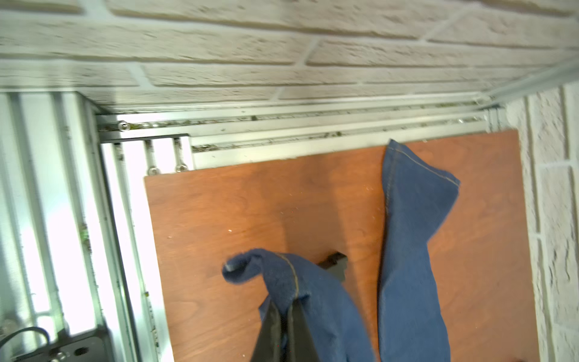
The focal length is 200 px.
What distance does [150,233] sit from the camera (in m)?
0.224

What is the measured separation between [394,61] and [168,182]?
0.292 metres

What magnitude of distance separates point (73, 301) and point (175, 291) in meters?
0.083

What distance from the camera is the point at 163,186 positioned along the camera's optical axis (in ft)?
0.734

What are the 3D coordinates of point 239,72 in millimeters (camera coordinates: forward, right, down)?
(206, -45, -110)

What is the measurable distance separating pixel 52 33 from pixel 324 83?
0.249 metres

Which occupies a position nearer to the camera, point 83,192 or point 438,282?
point 83,192

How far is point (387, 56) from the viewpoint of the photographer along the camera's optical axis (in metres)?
0.224

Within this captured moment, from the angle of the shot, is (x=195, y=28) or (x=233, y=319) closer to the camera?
(x=195, y=28)

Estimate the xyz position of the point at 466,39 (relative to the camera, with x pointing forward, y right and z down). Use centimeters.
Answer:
(21.4, 19.3, -14.7)

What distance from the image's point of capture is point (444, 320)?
1.191ft

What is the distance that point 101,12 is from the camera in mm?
119

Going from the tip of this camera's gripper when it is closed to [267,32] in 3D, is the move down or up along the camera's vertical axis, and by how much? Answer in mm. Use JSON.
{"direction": "up", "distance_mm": 162}

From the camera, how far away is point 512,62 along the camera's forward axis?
30.8cm

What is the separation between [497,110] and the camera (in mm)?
451

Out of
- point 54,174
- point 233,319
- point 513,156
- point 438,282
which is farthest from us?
point 513,156

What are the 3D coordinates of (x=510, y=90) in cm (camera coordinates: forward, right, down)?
(42.5, 47.3, -19.1)

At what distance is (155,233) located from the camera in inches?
8.69

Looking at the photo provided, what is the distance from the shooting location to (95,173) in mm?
209

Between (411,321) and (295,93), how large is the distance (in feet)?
1.259

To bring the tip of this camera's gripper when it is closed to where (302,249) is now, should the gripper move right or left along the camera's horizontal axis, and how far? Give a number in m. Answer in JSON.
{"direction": "right", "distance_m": 0.026}

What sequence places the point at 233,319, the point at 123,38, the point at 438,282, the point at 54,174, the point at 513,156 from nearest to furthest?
1. the point at 123,38
2. the point at 54,174
3. the point at 233,319
4. the point at 438,282
5. the point at 513,156

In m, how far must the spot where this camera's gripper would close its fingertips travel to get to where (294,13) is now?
0.171

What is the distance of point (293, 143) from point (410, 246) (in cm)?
24.1

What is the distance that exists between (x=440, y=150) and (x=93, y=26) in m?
0.466

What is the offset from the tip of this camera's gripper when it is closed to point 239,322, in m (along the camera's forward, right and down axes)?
(0.153, -0.054, 0.102)
